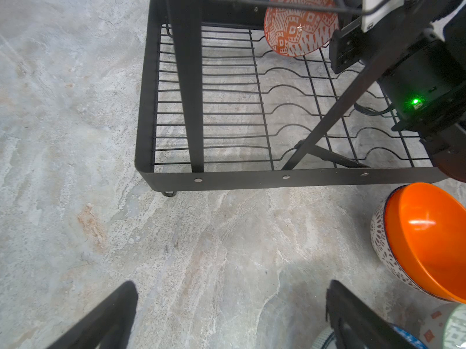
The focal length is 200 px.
The end effector points straight at the red-orange-and-white patterned bowl at (298, 27) after shifting 0.101 m right and 0.144 m up.
The sideways correction needed to align the end effector with the orange bowl at (440, 242) is 0.252 m right.
Compared with the jaws, the lattice bowl at (380, 242) is off to the right.
Along the tool axis, the lattice bowl at (380, 242) sits beyond the tool tip by 0.099 m.
The forward offset of the orange bowl at (440, 242) from the gripper's fingertips along the tool axis is 0.112 m.
